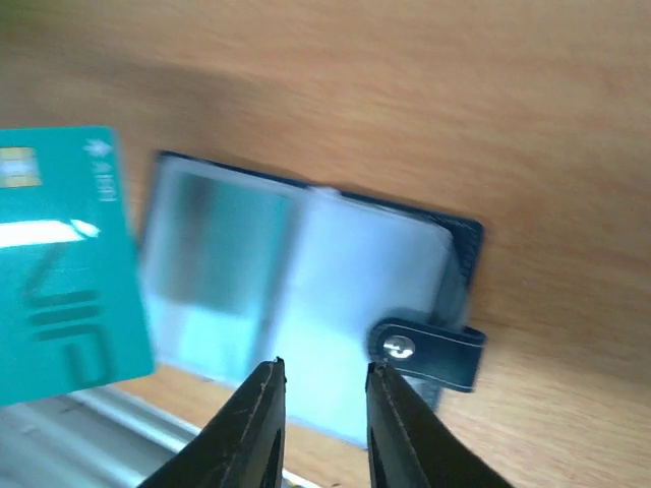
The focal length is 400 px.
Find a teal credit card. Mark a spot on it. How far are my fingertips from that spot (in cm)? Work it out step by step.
Where the fingertips would meet: pixel (325, 382), depth ≈ 9.5 cm
Teal credit card: pixel (73, 324), depth ≈ 12.2 cm
Ahead = object depth - fingertip depth = 12.2 - 9.5 = 2.7 cm
Right of the fingertips ≈ -7.7 cm
Down from the fingertips ≈ -0.8 cm
Total distance = √(ahead² + right² + down²) = √(2.7² + (-7.7)² + (-0.8)²) = 8.2 cm
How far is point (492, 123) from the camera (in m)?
0.157
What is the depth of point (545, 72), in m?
0.151
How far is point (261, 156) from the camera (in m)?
0.188
